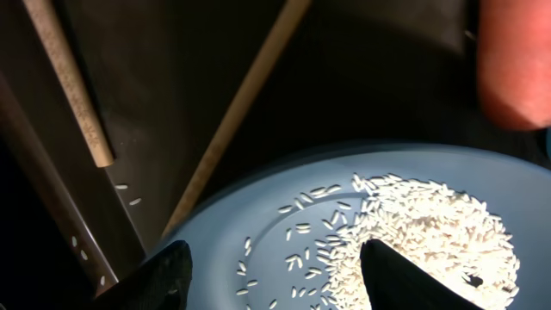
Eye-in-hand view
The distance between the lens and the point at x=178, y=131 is 12.4 cm.
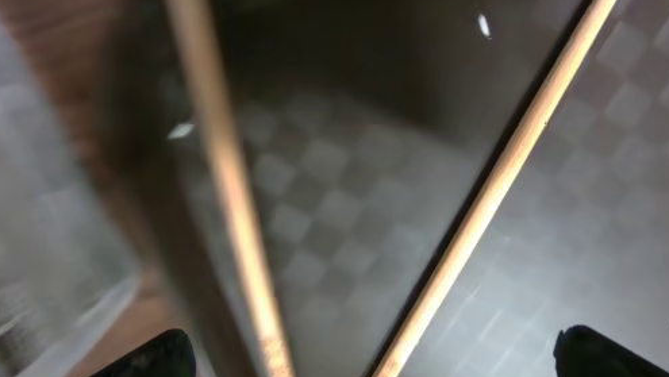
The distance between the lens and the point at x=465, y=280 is 15.1 cm.
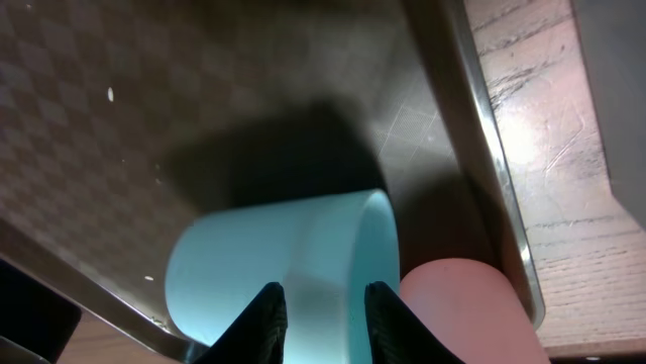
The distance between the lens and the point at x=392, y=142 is 12.6 cm.
